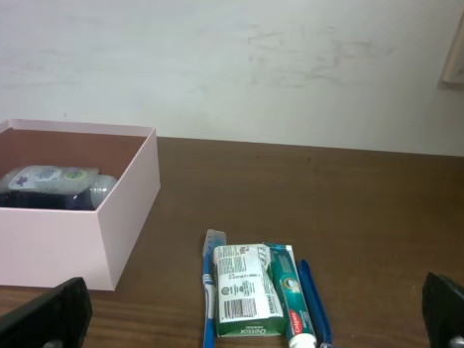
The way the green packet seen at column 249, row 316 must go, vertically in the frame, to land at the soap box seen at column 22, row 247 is up.
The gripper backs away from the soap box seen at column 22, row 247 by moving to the right.
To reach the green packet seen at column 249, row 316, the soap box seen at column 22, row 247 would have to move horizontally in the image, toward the right.
